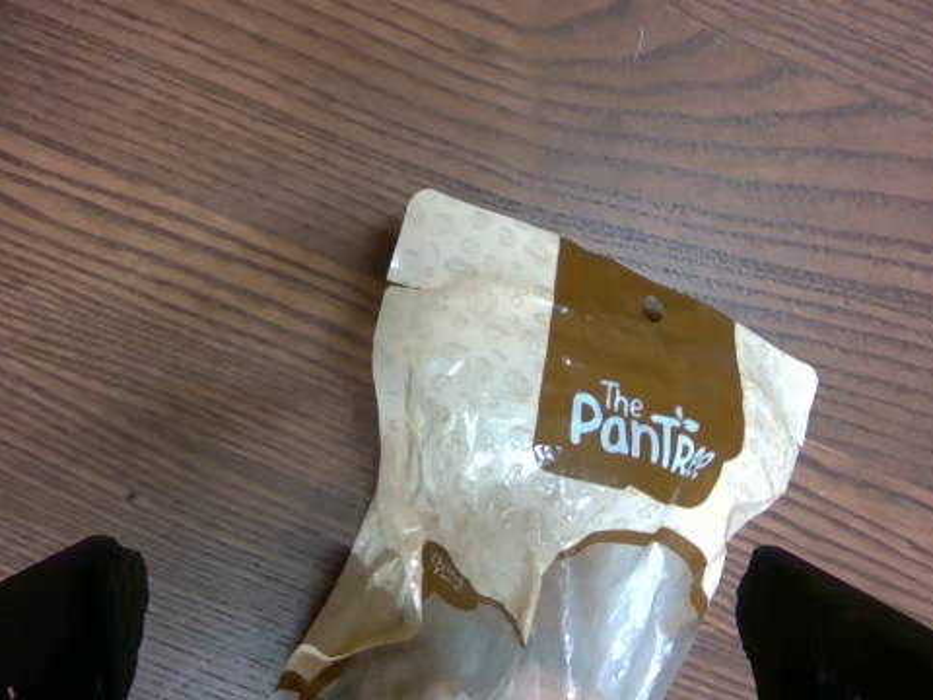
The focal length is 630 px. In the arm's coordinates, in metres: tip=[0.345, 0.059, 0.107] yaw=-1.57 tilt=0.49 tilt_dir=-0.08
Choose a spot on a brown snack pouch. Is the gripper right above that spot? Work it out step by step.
Brown snack pouch: pixel (595, 411)
Going straight down, the gripper lands at: (419, 492)
Offset right in the image ≈ 0.044 m
Offset up in the image ≈ 0.022 m
Image right, in the arm's axes = (cos(yaw), sin(yaw)) = (cos(-1.57), sin(-1.57)) = (0.001, -1.000)
Image up, in the arm's axes = (-sin(yaw), cos(yaw)) = (1.000, 0.001)
Move = offset right × image right + offset up × image up = 0.044 × (0.001, -1.000) + 0.022 × (1.000, 0.001) = (0.022, -0.044) m
Target = tip + move = (0.345, 0.059) + (0.022, -0.044) = (0.367, 0.015) m
Distance to move = √(0.022² + (-0.044)²) = 0.049 m
Lined up (within 0.02 m)? 0.049 ≥ 0.02, so no
